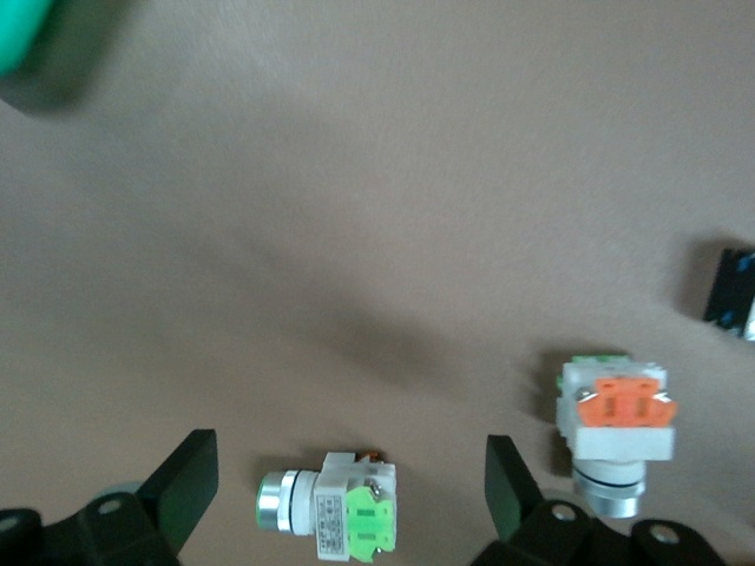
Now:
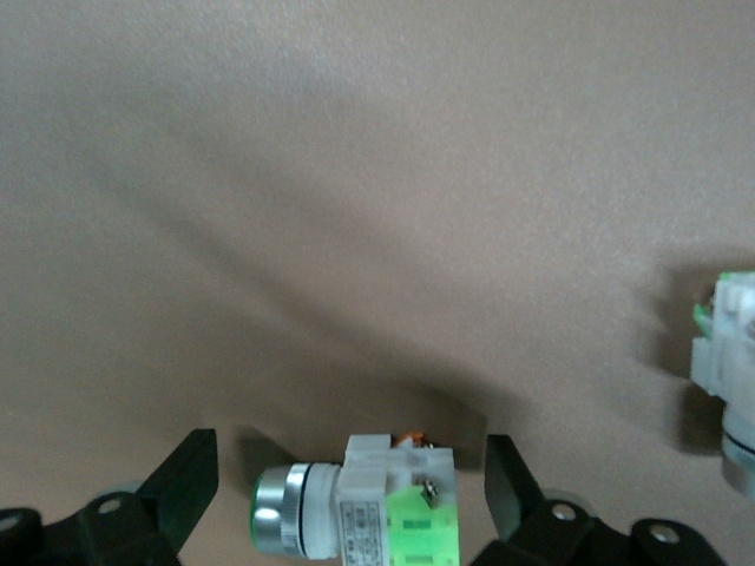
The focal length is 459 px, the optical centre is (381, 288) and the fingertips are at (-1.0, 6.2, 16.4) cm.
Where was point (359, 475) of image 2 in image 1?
[330, 478]
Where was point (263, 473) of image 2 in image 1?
[266, 475]
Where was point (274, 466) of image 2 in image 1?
[274, 471]
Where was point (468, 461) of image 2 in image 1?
[405, 473]
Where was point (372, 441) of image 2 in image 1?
[342, 457]
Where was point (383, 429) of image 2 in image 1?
[351, 449]
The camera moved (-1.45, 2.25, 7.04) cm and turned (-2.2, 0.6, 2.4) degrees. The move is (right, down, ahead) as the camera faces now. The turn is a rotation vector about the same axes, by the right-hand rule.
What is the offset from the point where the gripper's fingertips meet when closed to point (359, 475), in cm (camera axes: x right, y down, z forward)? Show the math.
In image 1: (330, 478)
Lens distortion: small
Without the rotation = (330, 478) rotated by (2.2, -0.6, -2.4) degrees = (333, 460)
Disparity in x = 333 - 359 = -26 px
Pixels from centre = 333 - 381 = -48 px
Depth = (focal length * move right - pixels from centre * move ahead) / disparity = (459 * (-1.45) - (-48) * 7.04) / (-26) = (-665.55 - (-337.92)) / (-26) = -327.63 / (-26) = 12.6 cm
Right of the camera = (x - centre x) * depth / focal length = (359 - 381) * 12.6 / 459 = -0.6 cm
Down from the camera = (y - centre y) * depth / focal length = (475 - 288) * 12.6 / 459 = 5.1 cm
Offset = (right, down, depth) - fingertips = (-0.6, 5.1, 12.6) - (-1.0, 6.2, 16.4) = (0.4, -1.1, -3.8) cm
Would the fingertips close on that exact spot? maybe
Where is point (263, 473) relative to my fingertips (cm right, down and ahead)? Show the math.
In image 1: (266, 475)
Lens distortion: small
Without the rotation = (266, 475) rotated by (2.2, -0.6, -2.4) degrees = (270, 460)
Disparity in y = 460 - 473 = -13 px
Pixels from centre = 460 - 288 = 172 px
Depth = (focal length * move down - pixels from centre * move ahead) / disparity = (459 * 2.25 - 172 * 7.04) / (-13) = (1032.75 - 1210.88) / (-13) = -178.13 / (-13) = 13.7 cm
Right of the camera = (x - centre x) * depth / focal length = (263 - 381) * 13.7 / 459 = -3.5 cm
Down from the camera = (y - centre y) * depth / focal length = (473 - 288) * 13.7 / 459 = 5.5 cm
Offset = (right, down, depth) - fingertips = (-3.5, 5.5, 13.7) - (-1.0, 6.2, 16.4) = (-2.5, -0.7, -2.7) cm
Would the fingertips close on that exact spot? maybe
